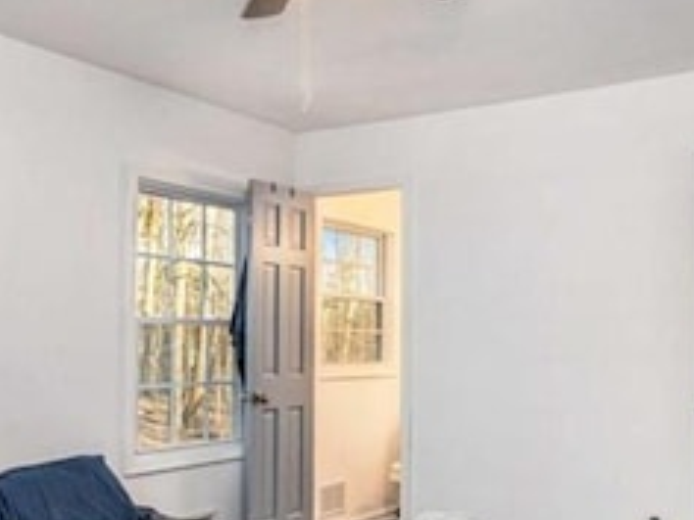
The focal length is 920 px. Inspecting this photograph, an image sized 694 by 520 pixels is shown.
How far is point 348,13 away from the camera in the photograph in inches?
142

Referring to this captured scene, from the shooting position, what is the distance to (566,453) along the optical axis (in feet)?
14.8

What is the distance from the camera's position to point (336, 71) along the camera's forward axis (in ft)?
14.1

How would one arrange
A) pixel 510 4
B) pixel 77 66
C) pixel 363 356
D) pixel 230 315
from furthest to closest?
pixel 363 356, pixel 230 315, pixel 77 66, pixel 510 4

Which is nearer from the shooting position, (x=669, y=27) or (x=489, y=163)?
(x=669, y=27)

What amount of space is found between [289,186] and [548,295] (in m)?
1.66

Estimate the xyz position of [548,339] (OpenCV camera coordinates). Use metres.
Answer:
(0.99, 0.40, 4.60)

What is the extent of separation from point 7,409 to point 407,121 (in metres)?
2.63

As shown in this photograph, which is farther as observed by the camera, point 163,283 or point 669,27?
point 163,283

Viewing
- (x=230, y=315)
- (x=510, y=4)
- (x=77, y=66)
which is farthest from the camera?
(x=230, y=315)

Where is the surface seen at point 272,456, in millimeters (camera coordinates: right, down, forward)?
(-405, 1057, 4829)

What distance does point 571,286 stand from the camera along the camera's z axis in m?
4.56

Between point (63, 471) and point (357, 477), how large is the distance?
2.80m

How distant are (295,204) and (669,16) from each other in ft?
7.40

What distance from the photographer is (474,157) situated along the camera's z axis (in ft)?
16.1

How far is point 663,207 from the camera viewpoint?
14.3 ft

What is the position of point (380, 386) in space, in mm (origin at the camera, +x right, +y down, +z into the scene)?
(225, 889, 6358)

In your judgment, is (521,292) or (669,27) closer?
(669,27)

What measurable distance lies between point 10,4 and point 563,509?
333cm

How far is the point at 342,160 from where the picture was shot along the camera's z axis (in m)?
5.36

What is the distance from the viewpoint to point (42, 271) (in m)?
3.90

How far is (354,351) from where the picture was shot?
622 cm

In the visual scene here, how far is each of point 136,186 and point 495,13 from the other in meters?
1.84
